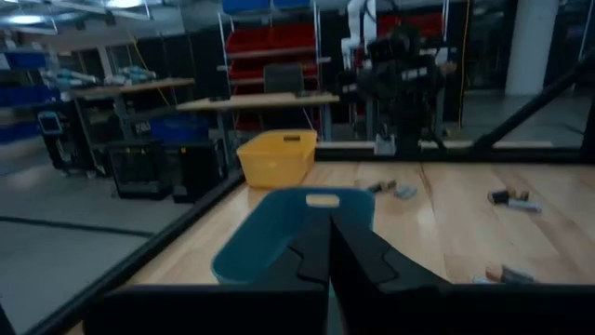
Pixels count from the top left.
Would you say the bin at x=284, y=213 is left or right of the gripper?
Pretty sure it's left.
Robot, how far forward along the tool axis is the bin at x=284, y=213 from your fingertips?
Looks like 284 millimetres.
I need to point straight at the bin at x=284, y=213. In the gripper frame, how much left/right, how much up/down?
It's 33 millimetres left and 147 millimetres down.
